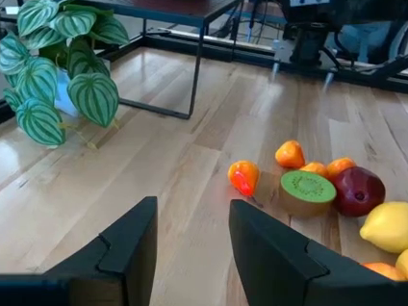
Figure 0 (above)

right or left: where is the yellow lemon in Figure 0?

Right

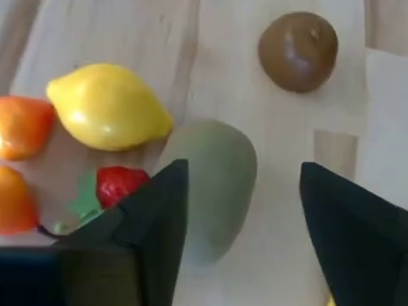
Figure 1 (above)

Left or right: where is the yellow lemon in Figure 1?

Left

